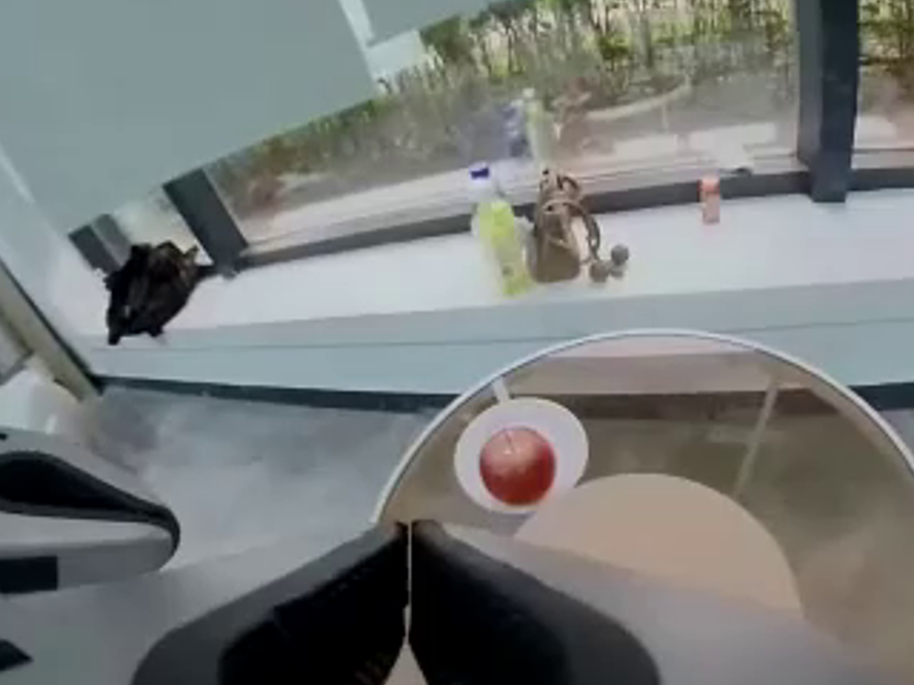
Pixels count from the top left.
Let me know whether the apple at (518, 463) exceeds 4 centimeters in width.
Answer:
Yes
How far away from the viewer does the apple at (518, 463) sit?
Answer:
Depth: 41.9 centimeters.
